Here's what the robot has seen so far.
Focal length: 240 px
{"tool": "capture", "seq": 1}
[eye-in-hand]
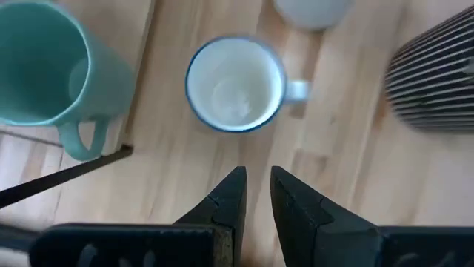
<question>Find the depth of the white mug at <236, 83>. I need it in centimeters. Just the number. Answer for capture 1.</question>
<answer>30.4</answer>
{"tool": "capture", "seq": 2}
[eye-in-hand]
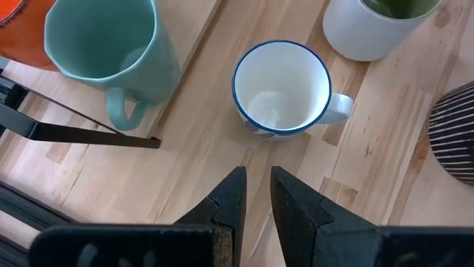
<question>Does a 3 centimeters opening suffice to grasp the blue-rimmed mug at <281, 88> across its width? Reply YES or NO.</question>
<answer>NO.</answer>
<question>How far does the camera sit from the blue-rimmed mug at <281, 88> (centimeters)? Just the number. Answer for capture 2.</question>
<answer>28.8</answer>
